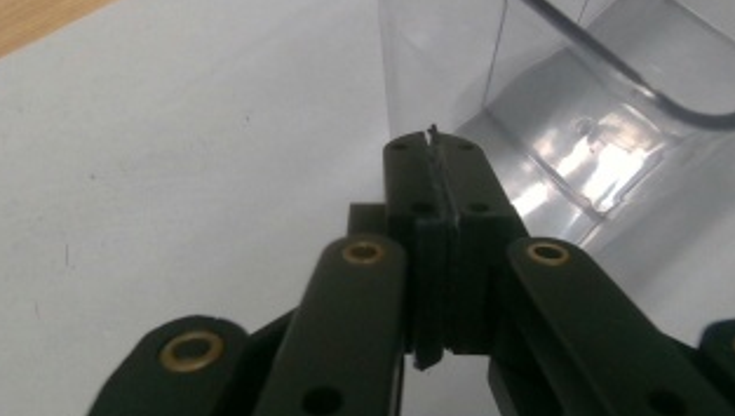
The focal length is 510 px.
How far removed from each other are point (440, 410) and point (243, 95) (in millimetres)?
122

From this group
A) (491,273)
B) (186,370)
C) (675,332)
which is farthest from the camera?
(675,332)

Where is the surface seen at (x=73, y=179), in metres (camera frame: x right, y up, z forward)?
(-0.097, 0.009, 0.172)

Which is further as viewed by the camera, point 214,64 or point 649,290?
point 214,64

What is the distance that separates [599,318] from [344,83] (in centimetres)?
13.5

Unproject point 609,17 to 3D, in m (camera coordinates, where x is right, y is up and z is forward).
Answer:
(0.088, 0.069, 0.182)

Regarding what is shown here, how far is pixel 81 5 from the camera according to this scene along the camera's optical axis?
232mm

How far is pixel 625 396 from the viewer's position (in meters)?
0.053

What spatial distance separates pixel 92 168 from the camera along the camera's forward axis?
174 mm

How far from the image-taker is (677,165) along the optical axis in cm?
15.7

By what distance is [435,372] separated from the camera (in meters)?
0.138

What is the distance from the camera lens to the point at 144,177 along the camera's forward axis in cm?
17.1

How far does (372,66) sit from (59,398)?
0.141m

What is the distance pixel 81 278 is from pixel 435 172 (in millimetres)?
117

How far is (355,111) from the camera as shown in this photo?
0.175m

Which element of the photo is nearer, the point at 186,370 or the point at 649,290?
the point at 186,370

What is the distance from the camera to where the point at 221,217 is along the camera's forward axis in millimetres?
163
